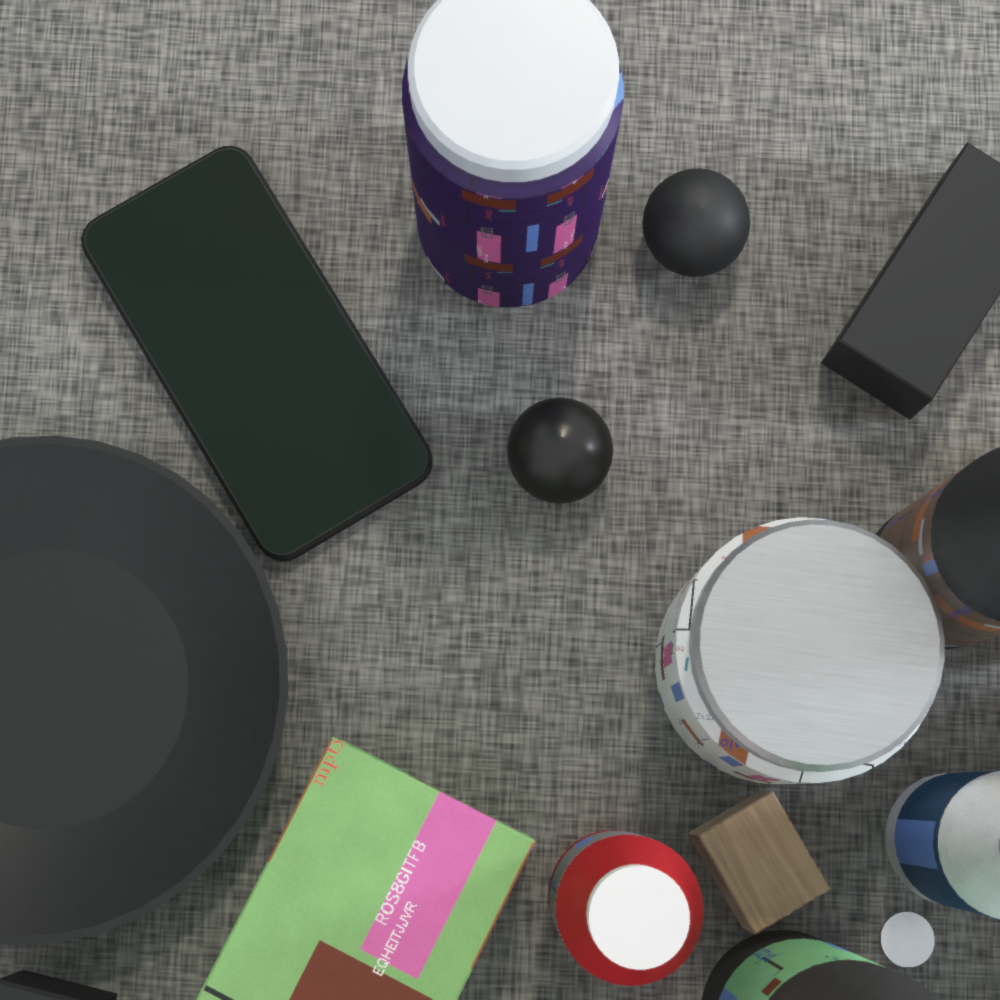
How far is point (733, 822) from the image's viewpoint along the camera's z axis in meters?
0.605

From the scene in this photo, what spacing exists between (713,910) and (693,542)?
0.438 ft

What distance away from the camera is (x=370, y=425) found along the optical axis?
2.139 ft

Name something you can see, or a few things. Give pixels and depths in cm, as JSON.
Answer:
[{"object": "ball", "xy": [696, 222], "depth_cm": 63.4}, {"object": "block", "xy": [759, 861], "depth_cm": 60.3}]

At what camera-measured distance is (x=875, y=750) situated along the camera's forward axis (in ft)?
1.787

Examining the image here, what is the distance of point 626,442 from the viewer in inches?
25.99

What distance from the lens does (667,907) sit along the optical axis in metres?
0.524

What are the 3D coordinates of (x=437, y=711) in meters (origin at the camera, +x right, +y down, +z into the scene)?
(-0.023, 0.077, 0.643)

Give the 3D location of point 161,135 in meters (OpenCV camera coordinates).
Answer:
(-0.131, -0.141, 0.679)

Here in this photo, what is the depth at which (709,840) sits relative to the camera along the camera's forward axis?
604mm

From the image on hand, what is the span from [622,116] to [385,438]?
15.7 cm

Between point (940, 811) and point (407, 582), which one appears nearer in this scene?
point (940, 811)

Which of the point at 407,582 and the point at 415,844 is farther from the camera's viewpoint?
the point at 407,582

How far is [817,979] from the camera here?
0.494 m

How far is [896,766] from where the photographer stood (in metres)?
0.641

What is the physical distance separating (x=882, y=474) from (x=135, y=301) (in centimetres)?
28.7

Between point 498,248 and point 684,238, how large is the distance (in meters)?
0.082

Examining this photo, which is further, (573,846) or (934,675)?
(573,846)
